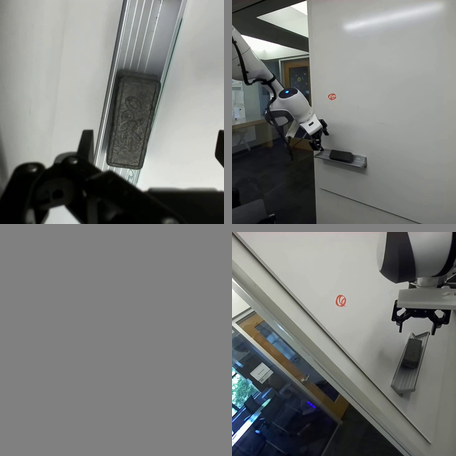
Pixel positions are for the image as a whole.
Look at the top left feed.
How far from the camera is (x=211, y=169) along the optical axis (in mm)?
260

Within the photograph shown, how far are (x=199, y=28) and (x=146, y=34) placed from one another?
59 millimetres

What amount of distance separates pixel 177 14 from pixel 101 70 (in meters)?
0.166

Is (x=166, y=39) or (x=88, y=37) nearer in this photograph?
(x=166, y=39)

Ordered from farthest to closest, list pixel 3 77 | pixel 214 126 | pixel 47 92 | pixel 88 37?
1. pixel 3 77
2. pixel 47 92
3. pixel 88 37
4. pixel 214 126

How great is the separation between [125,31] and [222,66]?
0.113 metres

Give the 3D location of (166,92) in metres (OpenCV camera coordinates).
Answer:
(0.070, -0.025, 0.296)

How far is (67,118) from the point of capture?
50.6 cm

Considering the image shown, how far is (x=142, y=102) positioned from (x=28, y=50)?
515 millimetres

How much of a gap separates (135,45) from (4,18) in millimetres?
756

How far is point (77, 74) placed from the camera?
46.0 centimetres

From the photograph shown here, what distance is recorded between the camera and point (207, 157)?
262 mm

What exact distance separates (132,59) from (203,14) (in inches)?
3.54

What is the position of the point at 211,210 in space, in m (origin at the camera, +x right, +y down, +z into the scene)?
(0.037, 0.037, 0.085)

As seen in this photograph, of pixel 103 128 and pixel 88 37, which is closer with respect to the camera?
pixel 103 128

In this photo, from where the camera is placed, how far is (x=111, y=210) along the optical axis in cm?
8.2

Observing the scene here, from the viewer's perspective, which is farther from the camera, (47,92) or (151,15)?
(47,92)

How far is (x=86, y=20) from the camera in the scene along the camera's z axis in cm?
42.2

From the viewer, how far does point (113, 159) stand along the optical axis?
11.60 inches

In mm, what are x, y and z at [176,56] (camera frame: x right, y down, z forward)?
(79, -69, 281)

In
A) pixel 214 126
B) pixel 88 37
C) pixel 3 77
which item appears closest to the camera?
pixel 214 126

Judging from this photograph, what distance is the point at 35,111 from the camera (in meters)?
0.653

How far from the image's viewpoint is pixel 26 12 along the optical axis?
0.661 m
